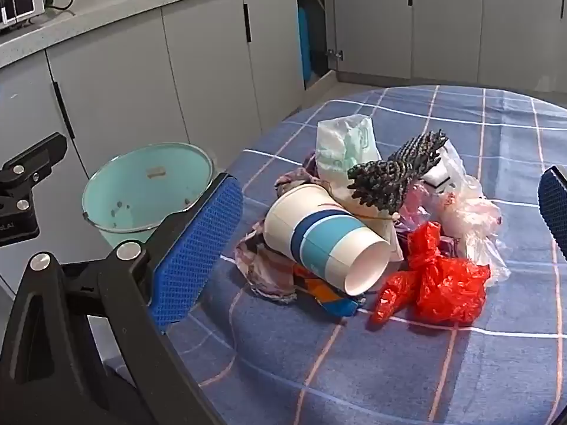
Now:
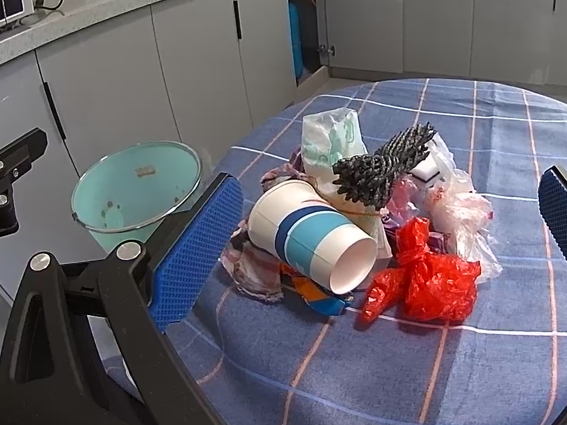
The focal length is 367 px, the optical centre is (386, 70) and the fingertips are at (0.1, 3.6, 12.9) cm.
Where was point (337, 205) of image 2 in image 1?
[351, 209]
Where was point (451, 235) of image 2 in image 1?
[461, 239]
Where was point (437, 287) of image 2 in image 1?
[448, 290]
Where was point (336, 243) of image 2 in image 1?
[351, 246]
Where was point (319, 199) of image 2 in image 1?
[334, 203]
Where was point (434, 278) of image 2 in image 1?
[445, 281]
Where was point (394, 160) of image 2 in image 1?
[408, 166]
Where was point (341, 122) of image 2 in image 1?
[355, 128]
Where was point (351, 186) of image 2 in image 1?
[366, 190]
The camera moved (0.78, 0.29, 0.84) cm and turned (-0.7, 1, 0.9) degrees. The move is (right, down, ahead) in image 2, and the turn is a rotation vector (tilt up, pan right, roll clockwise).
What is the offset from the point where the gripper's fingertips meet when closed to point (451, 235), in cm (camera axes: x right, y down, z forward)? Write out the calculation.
In image 1: (461, 239)
Lens distortion: too large to triangulate
Depth by eye ≈ 30.6 cm
Right of the camera ≈ 6.0 cm
Down from the camera ≈ 15.1 cm
From the fingertips = (right, down, depth) - fingertips = (6.0, 15.1, 30.6) - (0.1, 3.6, 12.9) = (5.9, 11.5, 17.7) cm
Is that point where the fingertips would close? no
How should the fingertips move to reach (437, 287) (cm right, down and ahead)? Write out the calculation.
In image 1: (448, 290)
Lens distortion: too large to triangulate
Depth by eye ≈ 23.0 cm
Right of the camera ≈ 3.7 cm
Down from the camera ≈ 15.8 cm
From the fingertips = (right, down, depth) - fingertips = (3.7, 15.8, 23.0) - (0.1, 3.6, 12.9) = (3.6, 12.2, 10.1) cm
Is that point where the fingertips would close? no
